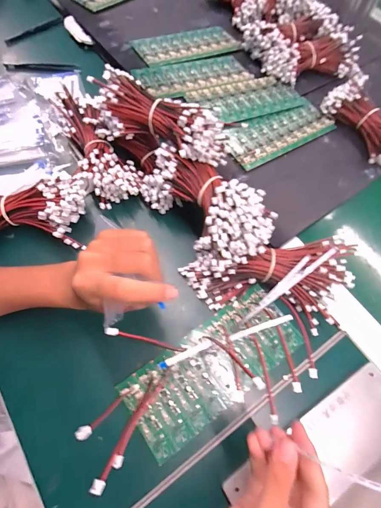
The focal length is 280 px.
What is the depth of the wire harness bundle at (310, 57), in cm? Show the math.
Edge pixels: (274, 35), (339, 65)
True span ≈ 12.6 cm
Span in pixels = √((339 - 274)² + (65 - 35)²) = 72 px
Depth = focal length · true span / span in pixels = 280 · 12.6 / 72 = 49.0 cm
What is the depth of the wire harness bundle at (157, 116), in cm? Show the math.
Edge pixels: (88, 80), (226, 142)
True span ≈ 18.1 cm
Span in pixels = √((226 - 88)² + (142 - 80)²) = 151 px
Depth = focal length · true span / span in pixels = 280 · 18.1 / 151 = 33.6 cm
